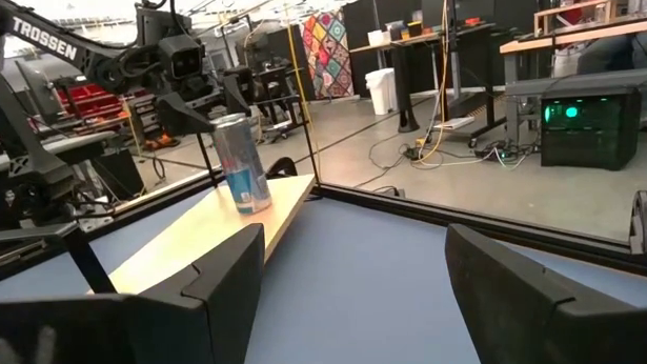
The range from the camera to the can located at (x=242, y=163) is 45.1 centimetres.
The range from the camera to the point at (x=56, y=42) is 51.0 centimetres.
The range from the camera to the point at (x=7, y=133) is 57.2 centimetres.
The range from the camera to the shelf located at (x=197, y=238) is 45.9 centimetres.
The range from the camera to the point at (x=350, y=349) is 28.2 centimetres.
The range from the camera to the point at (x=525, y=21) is 291.6 centimetres.
